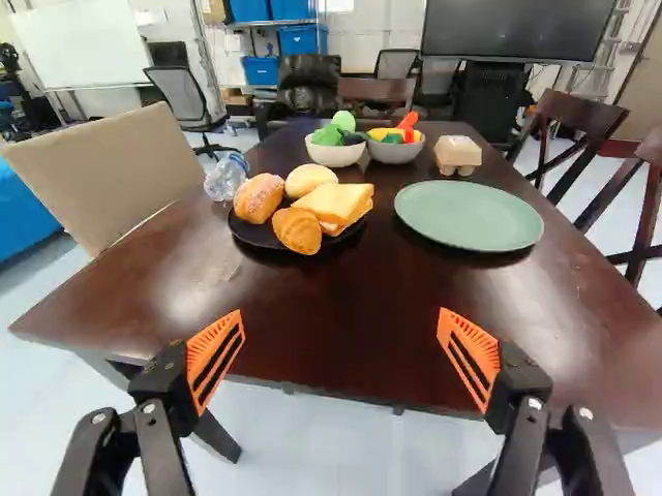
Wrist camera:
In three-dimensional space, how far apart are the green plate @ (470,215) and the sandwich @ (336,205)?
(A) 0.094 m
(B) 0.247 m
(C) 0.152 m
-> B
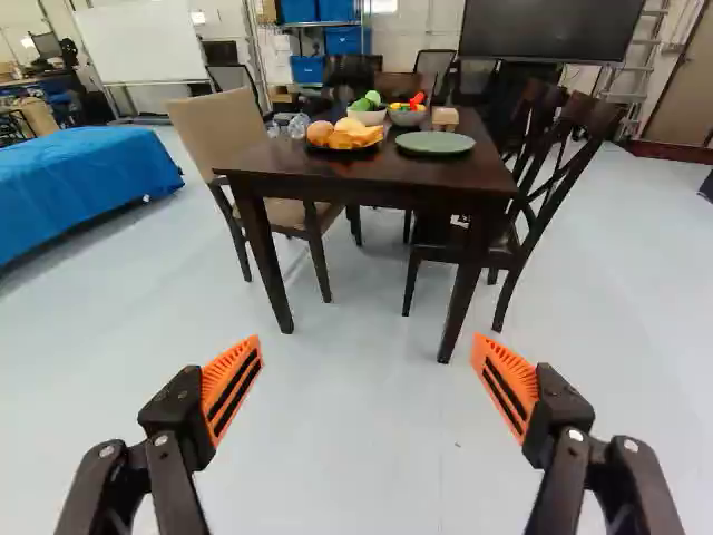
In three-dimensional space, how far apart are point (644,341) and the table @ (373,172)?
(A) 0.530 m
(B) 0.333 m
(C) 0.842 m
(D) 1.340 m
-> D
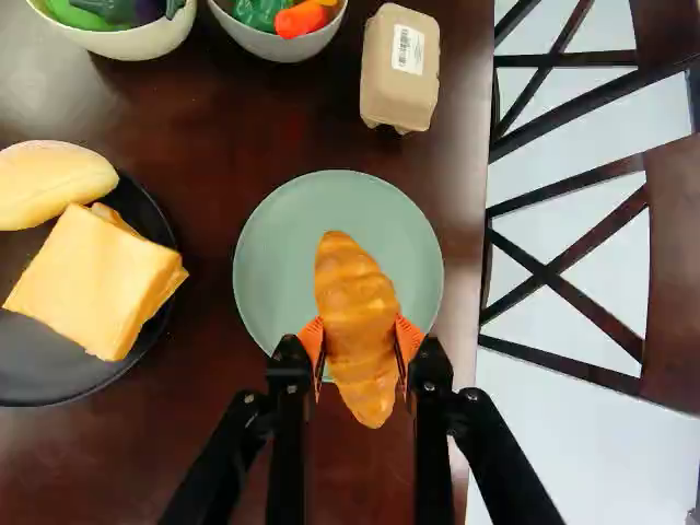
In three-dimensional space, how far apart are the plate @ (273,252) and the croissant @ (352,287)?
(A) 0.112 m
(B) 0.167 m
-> B
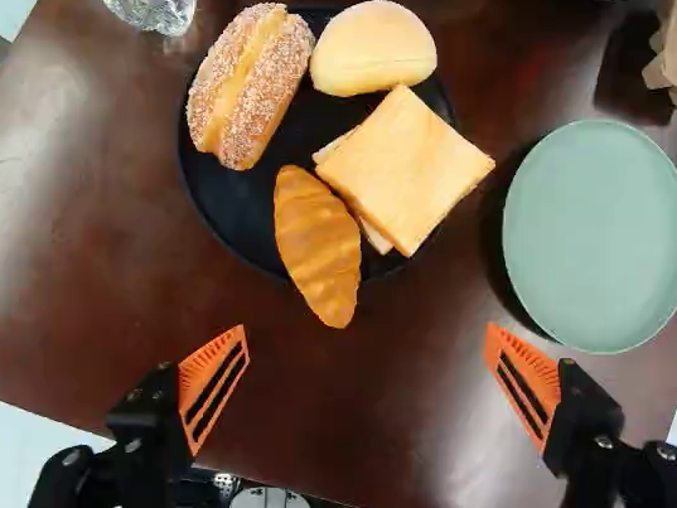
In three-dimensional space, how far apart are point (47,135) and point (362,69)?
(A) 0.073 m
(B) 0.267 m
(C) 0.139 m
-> B
